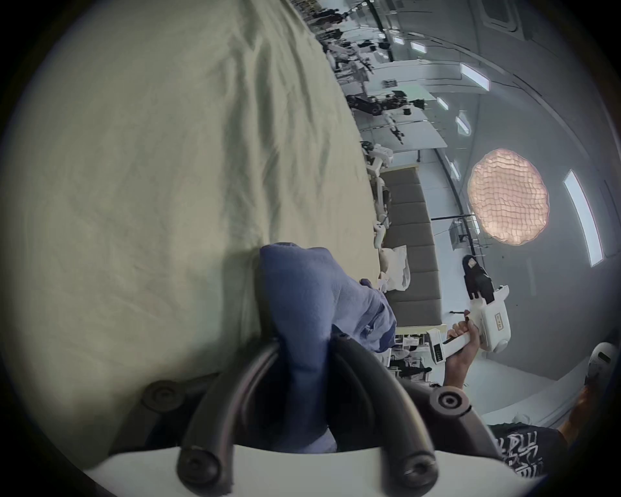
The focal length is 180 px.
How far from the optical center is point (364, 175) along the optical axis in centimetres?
72.8

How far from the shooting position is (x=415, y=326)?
840 mm

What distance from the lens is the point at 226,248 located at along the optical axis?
0.265ft

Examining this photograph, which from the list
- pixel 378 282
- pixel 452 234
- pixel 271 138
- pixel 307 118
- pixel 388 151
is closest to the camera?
pixel 271 138

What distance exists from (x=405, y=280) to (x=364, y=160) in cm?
69.9

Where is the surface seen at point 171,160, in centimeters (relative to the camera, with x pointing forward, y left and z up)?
(5.2, 5.4, 3.5)

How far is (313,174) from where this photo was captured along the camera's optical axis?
185 millimetres

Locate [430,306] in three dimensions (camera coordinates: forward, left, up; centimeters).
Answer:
(85.9, -67.0, -32.3)

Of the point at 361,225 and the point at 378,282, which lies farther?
the point at 378,282

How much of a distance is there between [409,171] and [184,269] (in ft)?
4.88

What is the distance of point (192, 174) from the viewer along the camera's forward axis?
6.2 cm

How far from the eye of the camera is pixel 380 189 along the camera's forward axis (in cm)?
89.8

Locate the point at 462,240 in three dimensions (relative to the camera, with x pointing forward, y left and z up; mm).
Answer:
(4819, -5139, 303)

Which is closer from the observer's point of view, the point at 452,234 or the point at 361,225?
the point at 361,225

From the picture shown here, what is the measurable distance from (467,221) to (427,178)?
8.672ft

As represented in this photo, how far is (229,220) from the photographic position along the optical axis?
83 mm

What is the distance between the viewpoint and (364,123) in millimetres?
3079

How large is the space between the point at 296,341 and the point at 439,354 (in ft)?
1.26

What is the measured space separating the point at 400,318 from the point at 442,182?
7.70 m

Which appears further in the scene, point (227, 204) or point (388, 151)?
point (388, 151)

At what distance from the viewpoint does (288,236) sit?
130mm

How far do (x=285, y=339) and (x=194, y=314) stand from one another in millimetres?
43

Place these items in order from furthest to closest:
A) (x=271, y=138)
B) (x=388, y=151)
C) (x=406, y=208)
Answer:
(x=406, y=208) → (x=388, y=151) → (x=271, y=138)
